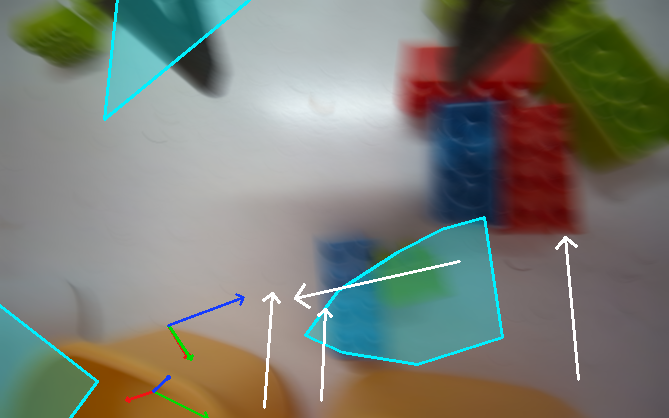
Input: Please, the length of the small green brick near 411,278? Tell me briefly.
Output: 3.2 cm or so.
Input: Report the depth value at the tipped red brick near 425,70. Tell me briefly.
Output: 12.8 cm.
